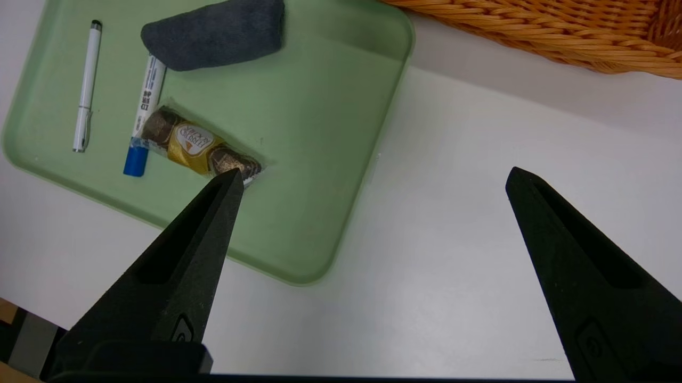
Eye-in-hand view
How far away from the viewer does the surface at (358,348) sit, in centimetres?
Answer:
31.5
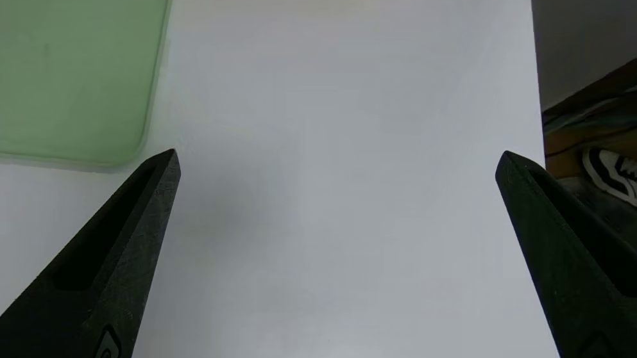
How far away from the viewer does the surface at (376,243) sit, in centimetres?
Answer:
39.3
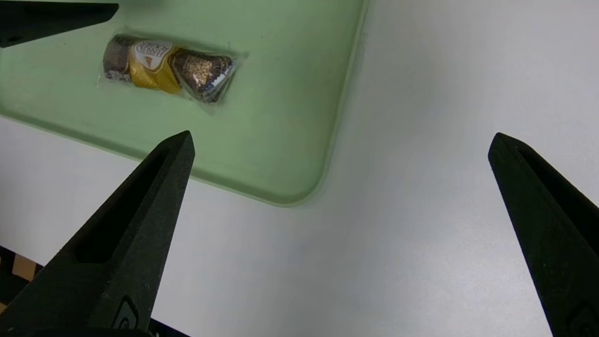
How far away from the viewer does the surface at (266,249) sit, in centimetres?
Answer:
32.0
